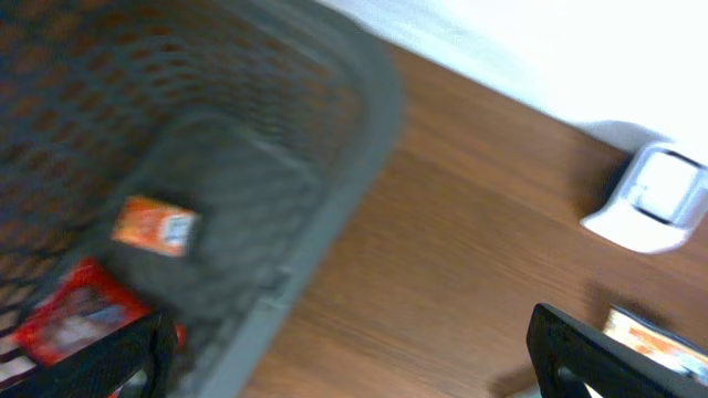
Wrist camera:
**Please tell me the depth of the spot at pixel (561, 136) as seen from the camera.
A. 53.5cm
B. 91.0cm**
A. 53.5cm

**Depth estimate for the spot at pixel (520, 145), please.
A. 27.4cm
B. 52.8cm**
B. 52.8cm

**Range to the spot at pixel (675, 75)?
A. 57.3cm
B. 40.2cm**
B. 40.2cm

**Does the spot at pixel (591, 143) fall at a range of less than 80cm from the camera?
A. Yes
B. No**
A. Yes

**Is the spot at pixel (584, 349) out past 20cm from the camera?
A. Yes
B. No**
B. No

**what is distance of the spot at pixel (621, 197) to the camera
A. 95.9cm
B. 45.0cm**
B. 45.0cm

